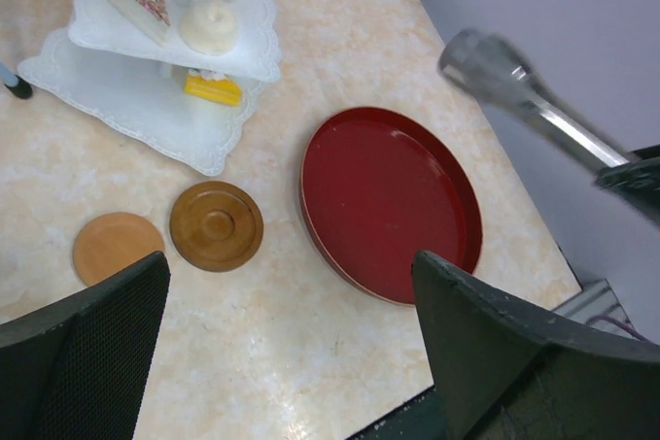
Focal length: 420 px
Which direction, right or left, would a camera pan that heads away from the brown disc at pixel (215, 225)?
Right.

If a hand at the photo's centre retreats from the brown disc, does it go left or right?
Right.

